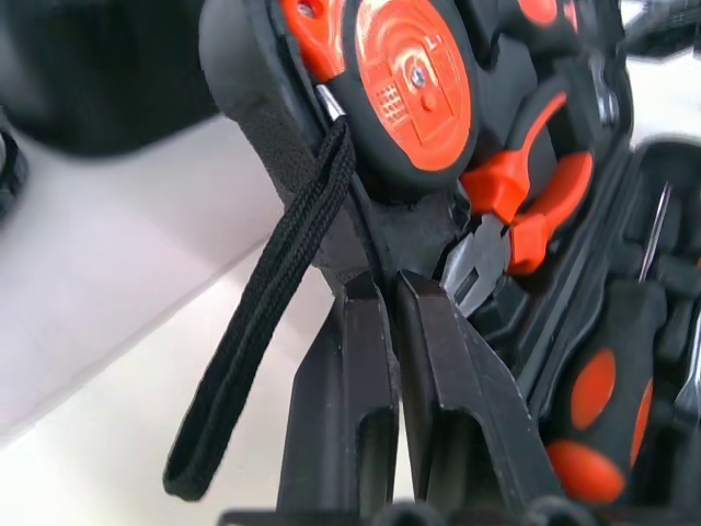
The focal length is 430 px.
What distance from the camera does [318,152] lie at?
8.6 cm

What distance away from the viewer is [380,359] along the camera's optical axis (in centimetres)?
6.5

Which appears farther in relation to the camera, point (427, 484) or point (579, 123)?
point (579, 123)

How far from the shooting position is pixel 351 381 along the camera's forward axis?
0.201 feet

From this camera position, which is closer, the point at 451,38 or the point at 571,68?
the point at 451,38

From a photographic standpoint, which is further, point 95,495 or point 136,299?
point 136,299

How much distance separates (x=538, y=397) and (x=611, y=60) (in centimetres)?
17.3

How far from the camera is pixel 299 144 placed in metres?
0.086

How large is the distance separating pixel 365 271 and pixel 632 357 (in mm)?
105

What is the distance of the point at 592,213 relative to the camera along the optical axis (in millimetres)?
183

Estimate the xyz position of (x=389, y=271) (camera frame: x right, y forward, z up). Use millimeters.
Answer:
(9, 99, -1)

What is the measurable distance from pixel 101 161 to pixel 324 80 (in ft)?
0.823

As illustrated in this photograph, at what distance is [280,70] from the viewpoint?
0.081 m

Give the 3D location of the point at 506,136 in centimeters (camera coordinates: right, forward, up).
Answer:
(5.4, 14.8, 4.5)

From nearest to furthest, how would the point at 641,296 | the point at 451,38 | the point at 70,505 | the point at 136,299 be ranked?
the point at 451,38 < the point at 70,505 < the point at 641,296 < the point at 136,299

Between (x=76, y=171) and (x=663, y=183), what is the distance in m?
0.345

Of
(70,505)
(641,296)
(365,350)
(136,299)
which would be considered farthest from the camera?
(136,299)

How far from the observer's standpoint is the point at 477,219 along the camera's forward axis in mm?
135

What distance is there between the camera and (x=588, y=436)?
125mm

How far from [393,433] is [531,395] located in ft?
0.305

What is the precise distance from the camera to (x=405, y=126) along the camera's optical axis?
99 mm

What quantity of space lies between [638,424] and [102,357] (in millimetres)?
195

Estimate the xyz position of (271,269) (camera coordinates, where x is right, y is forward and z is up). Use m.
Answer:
(-0.013, 0.074, -0.001)
